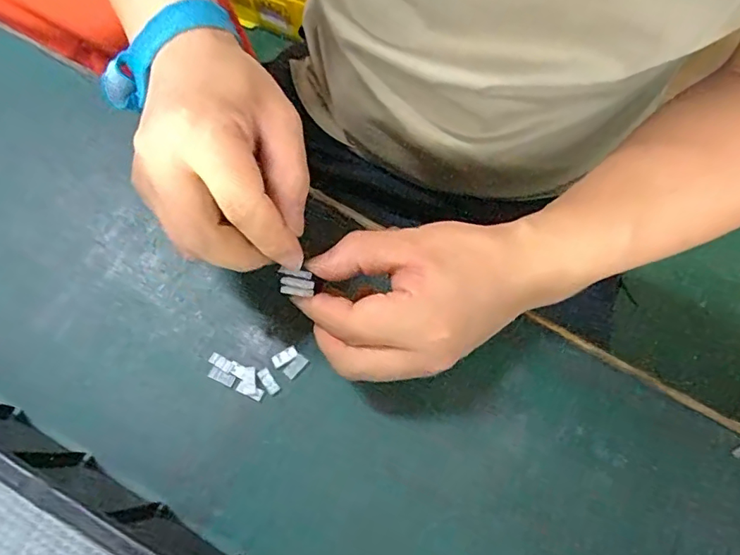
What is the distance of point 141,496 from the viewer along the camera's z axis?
11.28 inches

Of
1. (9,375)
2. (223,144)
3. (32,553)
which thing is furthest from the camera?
(9,375)

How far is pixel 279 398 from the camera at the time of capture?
0.999 feet

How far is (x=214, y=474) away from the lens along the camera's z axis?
28.9 cm

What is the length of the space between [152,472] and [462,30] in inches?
12.58

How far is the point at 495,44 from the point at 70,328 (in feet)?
1.045

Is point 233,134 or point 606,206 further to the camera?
point 606,206

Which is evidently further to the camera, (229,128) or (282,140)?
(282,140)

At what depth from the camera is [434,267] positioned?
255 mm

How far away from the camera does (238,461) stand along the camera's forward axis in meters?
0.291

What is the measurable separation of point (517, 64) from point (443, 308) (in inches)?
6.85

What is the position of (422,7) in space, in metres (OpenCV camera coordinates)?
(0.032, -0.164, 0.311)

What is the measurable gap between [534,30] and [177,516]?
33.8cm

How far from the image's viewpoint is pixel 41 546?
0.254m

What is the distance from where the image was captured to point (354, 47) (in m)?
0.355

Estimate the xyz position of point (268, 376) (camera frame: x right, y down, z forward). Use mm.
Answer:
(-61, 60, 307)

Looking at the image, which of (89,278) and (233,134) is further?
(89,278)

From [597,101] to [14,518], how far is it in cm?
42.5

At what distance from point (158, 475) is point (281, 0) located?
3.775ft

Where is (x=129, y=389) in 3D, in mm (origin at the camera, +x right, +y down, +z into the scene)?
(-146, 68, 310)

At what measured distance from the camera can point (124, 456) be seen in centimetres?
29.5

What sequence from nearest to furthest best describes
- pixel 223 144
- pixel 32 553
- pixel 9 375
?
1. pixel 223 144
2. pixel 32 553
3. pixel 9 375

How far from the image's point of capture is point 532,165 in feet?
1.370
